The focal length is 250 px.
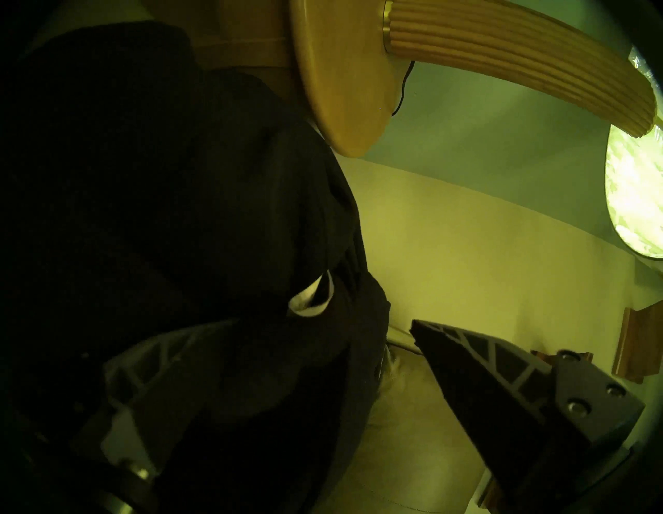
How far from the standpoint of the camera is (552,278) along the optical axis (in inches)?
36.40

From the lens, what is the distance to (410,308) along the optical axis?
98.0 cm

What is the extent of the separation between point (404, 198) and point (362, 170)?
259mm

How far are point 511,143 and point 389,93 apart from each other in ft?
2.132

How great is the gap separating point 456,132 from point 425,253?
0.485 meters

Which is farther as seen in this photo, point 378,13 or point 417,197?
point 417,197

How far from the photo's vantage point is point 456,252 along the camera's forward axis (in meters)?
1.033

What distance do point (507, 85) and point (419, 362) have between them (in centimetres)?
81.1

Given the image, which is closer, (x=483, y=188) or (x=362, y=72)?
(x=362, y=72)

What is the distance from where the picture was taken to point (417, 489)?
1.159 feet

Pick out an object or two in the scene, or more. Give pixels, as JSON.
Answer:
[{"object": "white inner label", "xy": [308, 301]}]

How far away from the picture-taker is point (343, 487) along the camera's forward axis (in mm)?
386

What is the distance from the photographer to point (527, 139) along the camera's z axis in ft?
2.486

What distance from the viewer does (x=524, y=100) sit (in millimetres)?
642

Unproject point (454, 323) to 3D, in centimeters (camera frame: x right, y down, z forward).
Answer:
(48.0, 26.0, 93.7)

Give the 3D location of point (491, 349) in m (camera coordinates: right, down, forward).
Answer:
(0.054, 0.031, 0.078)

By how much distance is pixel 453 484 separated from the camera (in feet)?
1.184

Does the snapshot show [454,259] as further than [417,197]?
No
